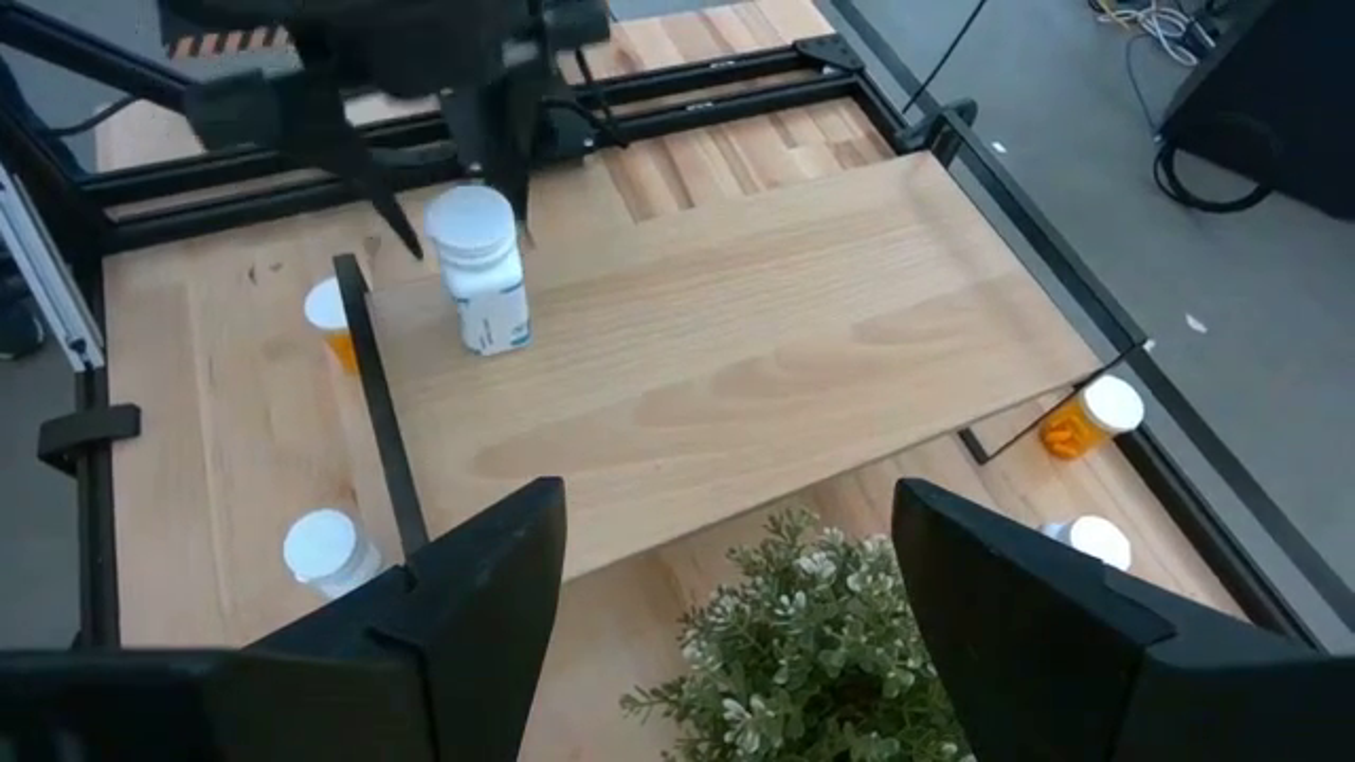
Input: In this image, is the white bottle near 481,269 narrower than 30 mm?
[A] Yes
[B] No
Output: B
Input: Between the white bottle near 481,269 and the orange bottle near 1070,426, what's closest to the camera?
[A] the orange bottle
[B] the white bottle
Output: B
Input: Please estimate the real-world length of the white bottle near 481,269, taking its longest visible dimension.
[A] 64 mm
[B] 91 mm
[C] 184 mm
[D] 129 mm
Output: B
